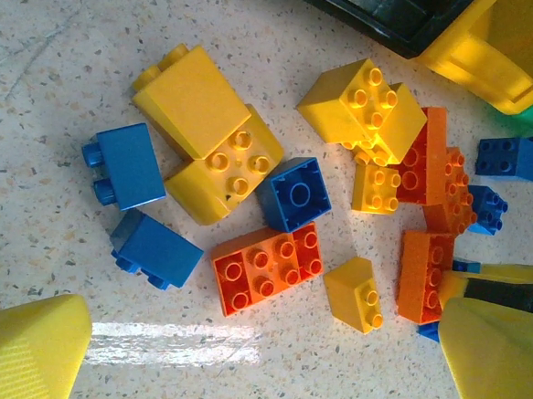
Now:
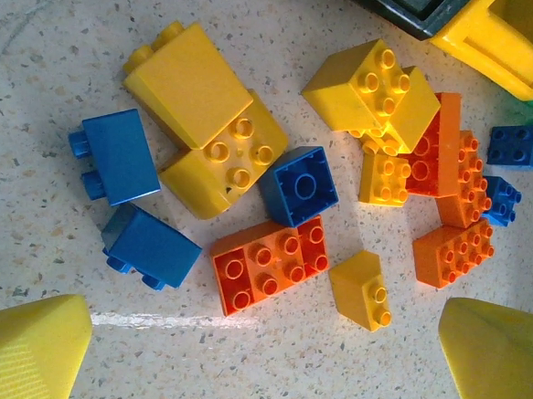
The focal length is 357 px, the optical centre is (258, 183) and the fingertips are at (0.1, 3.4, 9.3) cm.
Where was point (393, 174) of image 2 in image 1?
[384, 184]
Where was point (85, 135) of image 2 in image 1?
[99, 146]
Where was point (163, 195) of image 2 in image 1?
[167, 203]
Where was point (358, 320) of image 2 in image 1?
[352, 323]
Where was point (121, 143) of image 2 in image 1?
[130, 154]
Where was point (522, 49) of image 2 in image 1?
[502, 67]
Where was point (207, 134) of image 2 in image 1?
[209, 146]
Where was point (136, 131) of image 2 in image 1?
[144, 143]
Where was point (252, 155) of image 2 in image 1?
[250, 165]
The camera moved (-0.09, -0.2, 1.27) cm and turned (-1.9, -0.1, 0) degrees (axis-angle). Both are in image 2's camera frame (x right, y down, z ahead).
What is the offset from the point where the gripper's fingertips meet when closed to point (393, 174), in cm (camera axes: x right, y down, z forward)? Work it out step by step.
In image 1: (384, 184)
Lens distortion: small
With the camera's turn undone = (384, 184) rotated by (1.9, 0.1, 0) degrees = (385, 172)
Shift in x = 385 - 393 = -8 px, too small to triangulate
Depth ≈ 22.5 cm
Right of the camera = (x - centre x) * depth / focal length = (393 - 258) * 22.5 / 357 = 8.5 cm
Down from the camera = (y - centre y) * depth / focal length = (174 - 183) * 22.5 / 357 = -0.6 cm
Offset = (right, down, depth) - fingertips = (8.5, -0.6, 22.5) - (0.1, 3.4, 9.3) = (8.4, -4.0, 13.2) cm
Between the fingers? no
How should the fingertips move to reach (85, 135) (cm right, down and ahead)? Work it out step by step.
In image 1: (99, 146)
Lens distortion: small
With the camera's turn undone = (99, 146) rotated by (1.9, 0.1, 0) degrees = (99, 134)
Shift in x = 99 - 85 = 14 px
Pixels from centre = 99 - 258 = -159 px
Depth = (focal length * move right - pixels from centre * move ahead) / shift = (357 * (-0.09) - (-159) * 1.27) / 14 = (-32.13 - (-201.93)) / 14 = 169.8 / 14 = 12.1 cm
Right of the camera = (x - centre x) * depth / focal length = (85 - 258) * 12.1 / 357 = -5.9 cm
Down from the camera = (y - centre y) * depth / focal length = (135 - 183) * 12.1 / 357 = -1.6 cm
Offset = (right, down, depth) - fingertips = (-5.9, -1.6, 12.1) - (0.1, 3.4, 9.3) = (-6.0, -5.0, 2.8) cm
Between the fingers? no
